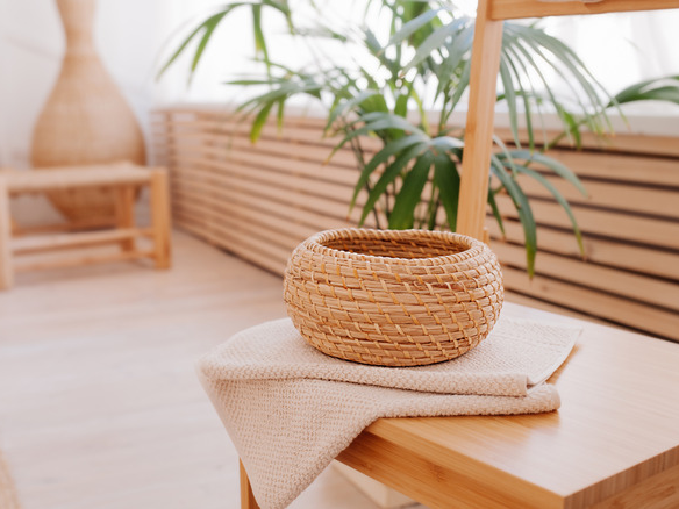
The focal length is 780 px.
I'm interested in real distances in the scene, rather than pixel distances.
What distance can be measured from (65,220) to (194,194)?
2.31 ft

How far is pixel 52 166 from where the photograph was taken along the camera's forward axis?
11.2 ft

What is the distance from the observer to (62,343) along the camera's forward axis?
207cm

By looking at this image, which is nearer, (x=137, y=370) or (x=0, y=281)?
(x=137, y=370)

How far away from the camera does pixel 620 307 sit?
57.8 inches

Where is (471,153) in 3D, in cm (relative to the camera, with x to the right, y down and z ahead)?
(17, -13, 99)

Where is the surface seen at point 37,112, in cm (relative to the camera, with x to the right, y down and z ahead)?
(-147, -70, 379)

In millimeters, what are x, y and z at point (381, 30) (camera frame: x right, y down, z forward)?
(118, -621, 2159)

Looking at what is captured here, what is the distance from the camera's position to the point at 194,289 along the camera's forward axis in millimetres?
2636

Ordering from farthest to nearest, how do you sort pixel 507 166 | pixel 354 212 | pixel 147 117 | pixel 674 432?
pixel 147 117, pixel 354 212, pixel 507 166, pixel 674 432

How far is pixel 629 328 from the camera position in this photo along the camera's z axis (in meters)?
1.49

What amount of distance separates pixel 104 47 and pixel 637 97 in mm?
3221

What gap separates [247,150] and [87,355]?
4.09 ft

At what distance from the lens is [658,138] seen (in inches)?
54.6

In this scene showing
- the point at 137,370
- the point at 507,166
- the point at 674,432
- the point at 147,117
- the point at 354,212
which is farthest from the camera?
the point at 147,117

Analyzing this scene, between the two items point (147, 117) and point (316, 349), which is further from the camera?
point (147, 117)

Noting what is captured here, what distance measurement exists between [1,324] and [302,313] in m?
1.78

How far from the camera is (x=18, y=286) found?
269 centimetres

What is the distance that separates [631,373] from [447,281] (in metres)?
0.22

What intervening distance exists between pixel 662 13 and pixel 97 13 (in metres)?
3.01

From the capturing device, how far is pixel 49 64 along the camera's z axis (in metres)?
3.77

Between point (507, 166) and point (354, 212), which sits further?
point (354, 212)

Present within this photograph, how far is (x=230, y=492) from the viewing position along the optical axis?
1.30 meters
